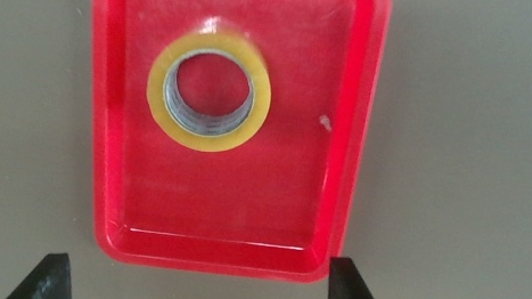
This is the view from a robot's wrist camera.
**Question:** Wider than 80 millimetres? I mean the yellow roll. Write 1 for yes and 0 for no.
**Answer:** 1

